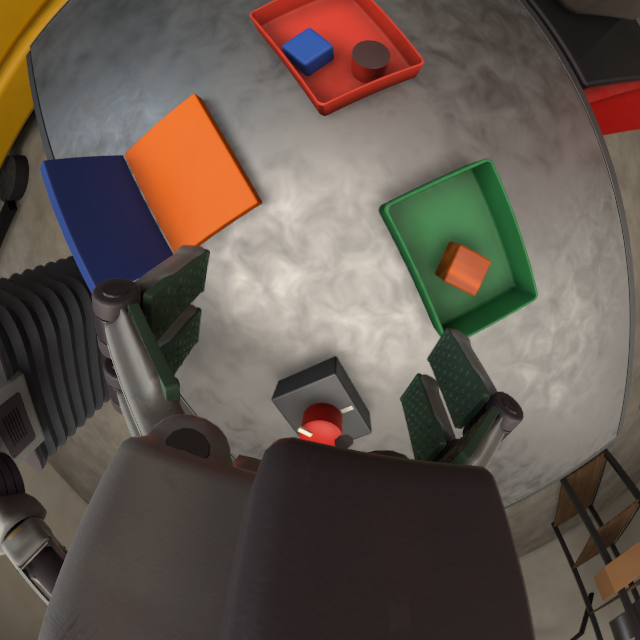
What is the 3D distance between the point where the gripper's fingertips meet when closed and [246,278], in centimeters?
34.6

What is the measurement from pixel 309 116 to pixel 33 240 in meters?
2.308

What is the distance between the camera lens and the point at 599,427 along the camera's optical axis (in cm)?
51.7

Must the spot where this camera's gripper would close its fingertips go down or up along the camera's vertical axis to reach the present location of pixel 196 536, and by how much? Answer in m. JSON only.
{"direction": "down", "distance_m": 0.024}

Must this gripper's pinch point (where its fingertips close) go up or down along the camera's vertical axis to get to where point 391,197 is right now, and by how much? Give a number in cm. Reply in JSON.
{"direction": "up", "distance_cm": 18.6}

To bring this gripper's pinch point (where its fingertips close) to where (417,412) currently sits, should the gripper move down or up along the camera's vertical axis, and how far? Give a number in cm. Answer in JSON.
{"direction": "down", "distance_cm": 3.8}

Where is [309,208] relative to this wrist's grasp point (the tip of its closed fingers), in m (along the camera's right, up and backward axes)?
(-0.014, 0.171, -0.273)

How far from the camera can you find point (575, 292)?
0.408 metres

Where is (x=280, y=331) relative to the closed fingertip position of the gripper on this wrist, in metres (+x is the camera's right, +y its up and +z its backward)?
(-0.064, -0.012, -0.345)

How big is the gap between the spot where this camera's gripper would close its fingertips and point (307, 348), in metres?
0.355

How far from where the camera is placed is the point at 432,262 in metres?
0.416

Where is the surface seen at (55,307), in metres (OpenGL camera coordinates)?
(-0.564, 0.027, -0.442)

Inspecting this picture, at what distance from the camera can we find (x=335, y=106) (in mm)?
329

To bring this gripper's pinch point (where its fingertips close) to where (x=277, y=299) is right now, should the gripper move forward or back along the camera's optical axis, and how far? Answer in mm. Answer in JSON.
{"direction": "forward", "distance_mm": 326}

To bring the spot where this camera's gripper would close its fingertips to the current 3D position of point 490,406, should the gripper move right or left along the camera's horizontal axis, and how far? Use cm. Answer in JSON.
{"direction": "right", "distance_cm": 6.3}

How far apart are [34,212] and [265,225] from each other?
2.213m

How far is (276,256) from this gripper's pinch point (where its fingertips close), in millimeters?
326

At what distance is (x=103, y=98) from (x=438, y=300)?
742mm

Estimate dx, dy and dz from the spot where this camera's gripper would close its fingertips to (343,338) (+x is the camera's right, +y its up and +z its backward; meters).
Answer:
(0.040, -0.024, -0.341)

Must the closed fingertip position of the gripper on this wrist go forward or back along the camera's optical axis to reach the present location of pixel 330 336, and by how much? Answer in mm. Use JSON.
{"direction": "forward", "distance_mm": 341}
